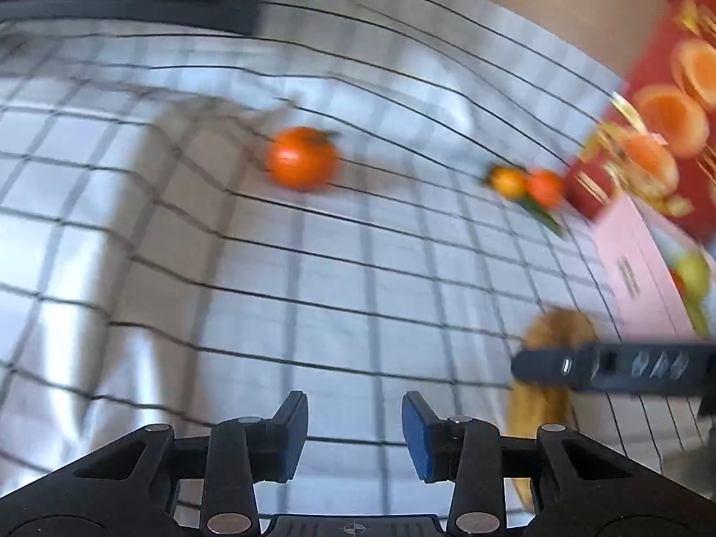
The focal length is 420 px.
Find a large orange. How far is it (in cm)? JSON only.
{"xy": [302, 159], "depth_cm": 26.9}
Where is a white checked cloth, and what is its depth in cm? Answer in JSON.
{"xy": [105, 264], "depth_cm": 17.7}
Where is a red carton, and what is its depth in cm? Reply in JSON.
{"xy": [691, 144], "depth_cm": 32.7}
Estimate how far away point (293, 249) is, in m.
0.26
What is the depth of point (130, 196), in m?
0.20
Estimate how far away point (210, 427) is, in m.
0.17
